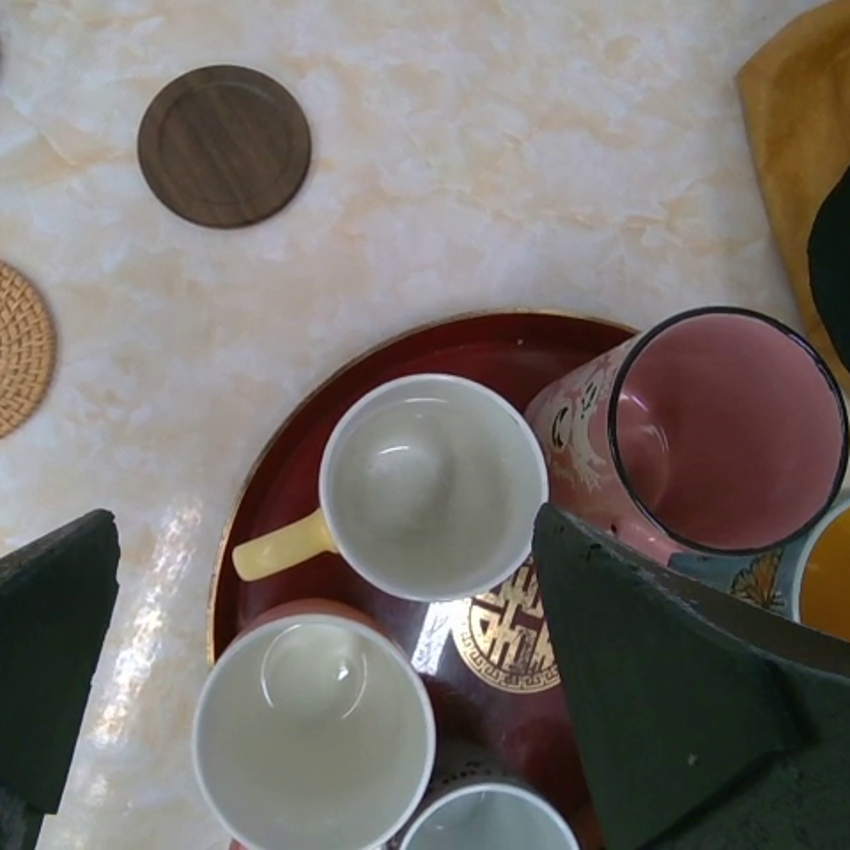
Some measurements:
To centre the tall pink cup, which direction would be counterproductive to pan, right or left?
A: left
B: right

A

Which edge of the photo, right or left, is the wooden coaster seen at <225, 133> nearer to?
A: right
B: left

B

